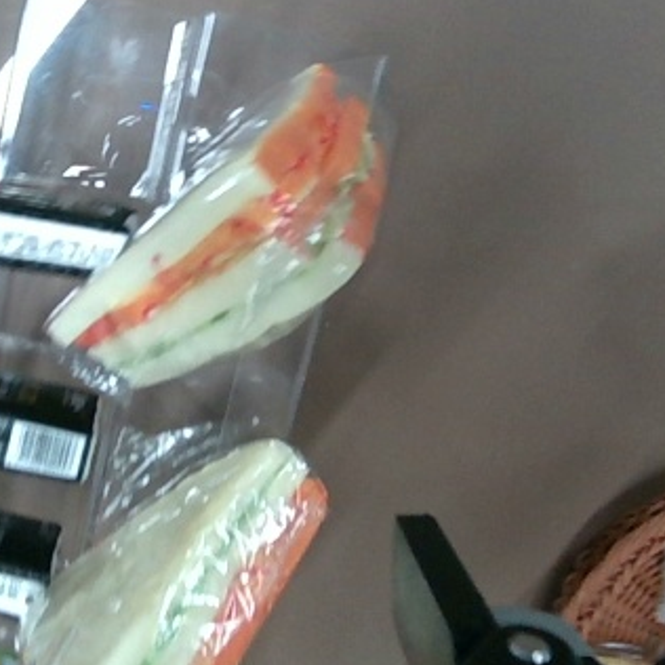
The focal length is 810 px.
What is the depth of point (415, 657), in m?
0.121
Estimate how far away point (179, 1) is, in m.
0.463
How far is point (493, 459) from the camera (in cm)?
52.3
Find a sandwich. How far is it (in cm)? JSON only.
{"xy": [135, 638], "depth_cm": 27.6}
